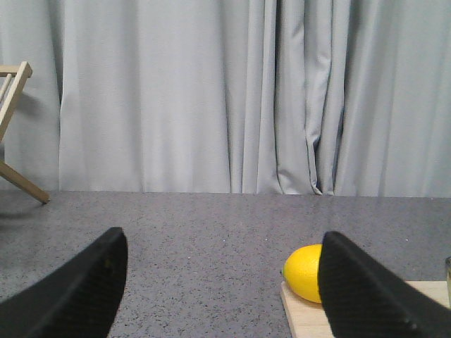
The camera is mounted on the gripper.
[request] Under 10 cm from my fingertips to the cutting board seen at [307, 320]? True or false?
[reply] False
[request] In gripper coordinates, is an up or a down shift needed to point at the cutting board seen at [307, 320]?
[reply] Down
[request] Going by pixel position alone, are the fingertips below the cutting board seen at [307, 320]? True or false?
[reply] False
